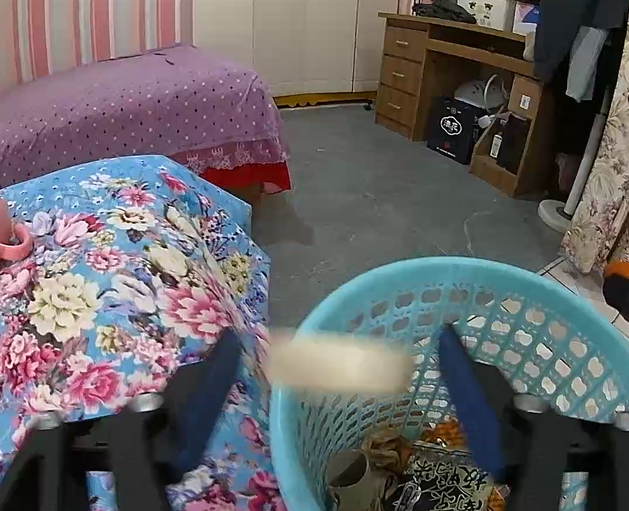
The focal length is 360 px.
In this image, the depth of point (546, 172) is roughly 1.434 meters.
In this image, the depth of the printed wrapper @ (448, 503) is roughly 0.272 meters.
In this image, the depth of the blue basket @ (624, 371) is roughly 0.174 meters.
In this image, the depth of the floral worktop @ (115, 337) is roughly 0.194 meters.
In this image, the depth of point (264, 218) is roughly 1.243 meters.
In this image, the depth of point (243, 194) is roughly 1.134 meters.
